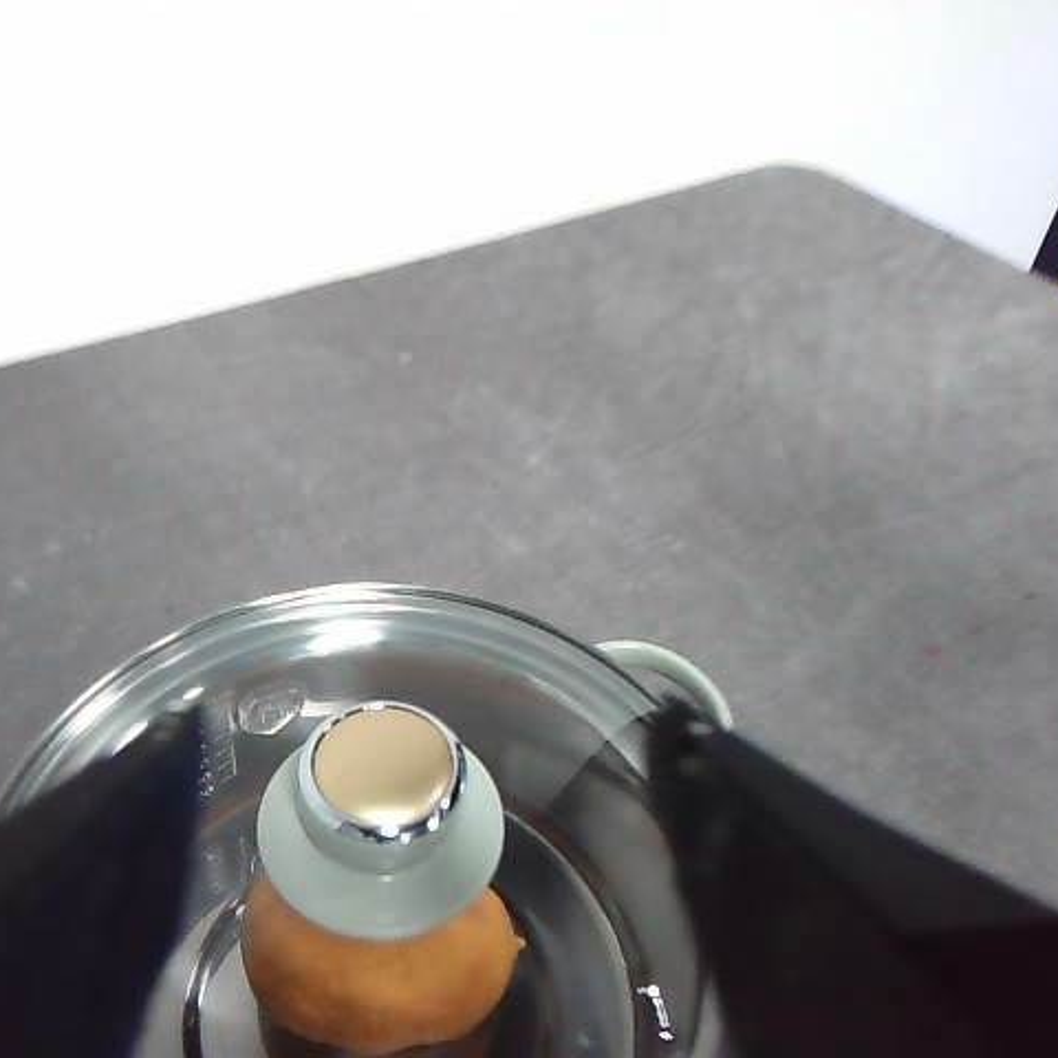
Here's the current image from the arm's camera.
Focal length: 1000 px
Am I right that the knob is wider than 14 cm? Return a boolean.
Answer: false
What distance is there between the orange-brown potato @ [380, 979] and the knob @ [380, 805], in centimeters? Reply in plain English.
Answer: The distance is about 7.0 cm.
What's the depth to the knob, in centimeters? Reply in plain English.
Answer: 26.7 cm from the camera.
